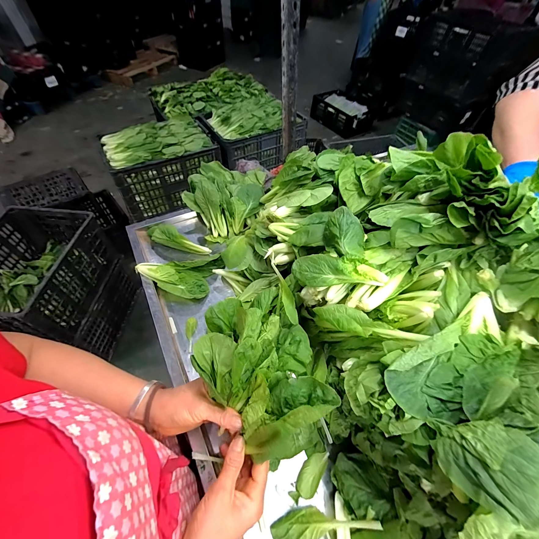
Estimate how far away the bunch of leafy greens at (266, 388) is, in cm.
30.5
